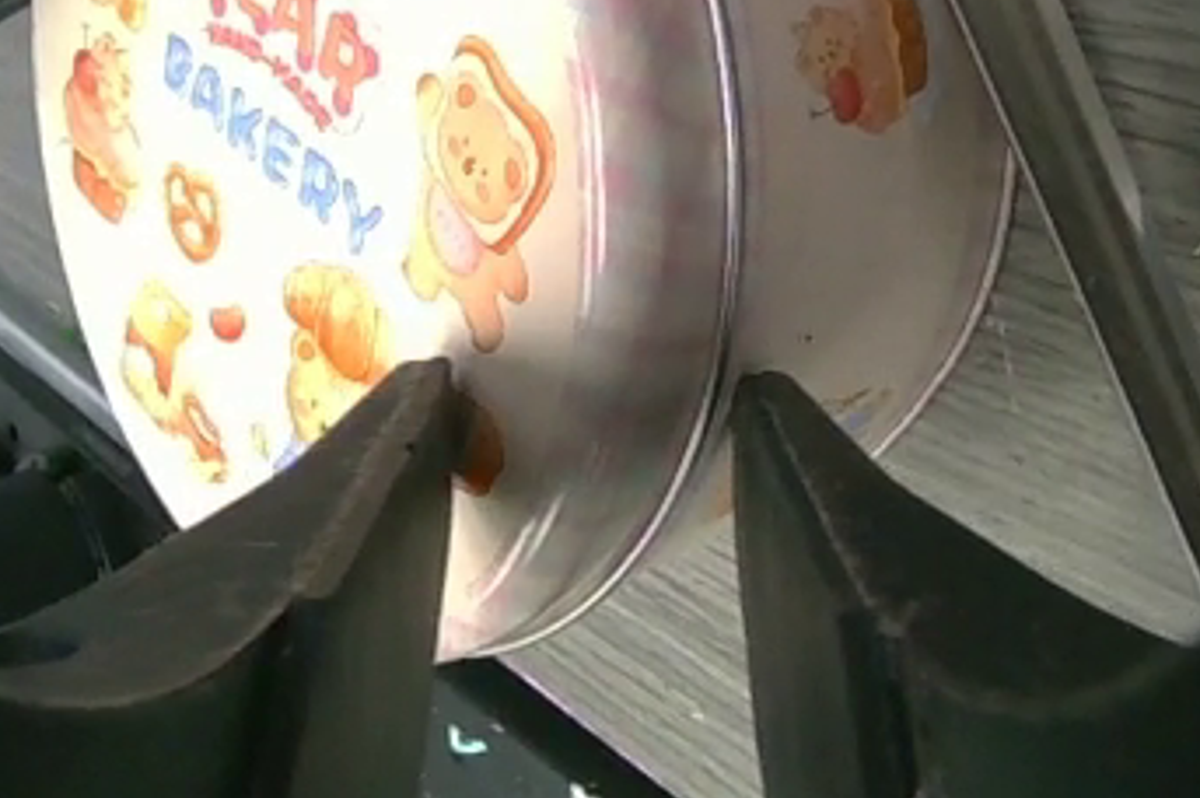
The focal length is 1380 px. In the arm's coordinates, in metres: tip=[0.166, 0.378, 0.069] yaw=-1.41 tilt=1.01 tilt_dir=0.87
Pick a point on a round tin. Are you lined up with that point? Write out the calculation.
Round tin: at (498, 22)
Where the gripper would land if lowered straight down: (594, 397)
Error right in the picture ~ 0.000 m
Error up in the picture ~ 0.040 m
Picture right, in the arm's axes = (cos(yaw), sin(yaw)) = (cos(-1.41), sin(-1.41)) = (0.160, -0.987)
Picture up, in the arm's axes = (-sin(yaw), cos(yaw)) = (0.987, 0.160)
Move = error right * picture right + error up * picture up = 0.000 * (0.160, -0.987) + 0.040 * (0.987, 0.160) = (0.039, 0.006) m
Goal = tip + move = (0.166, 0.378) + (0.039, 0.006) = (0.205, 0.384) m
Distance to move = sqrt(0.039**2 + 0.006**2) = 0.039 m
Lined up (within 0.02 m)? 0.039 >= 0.02, so no
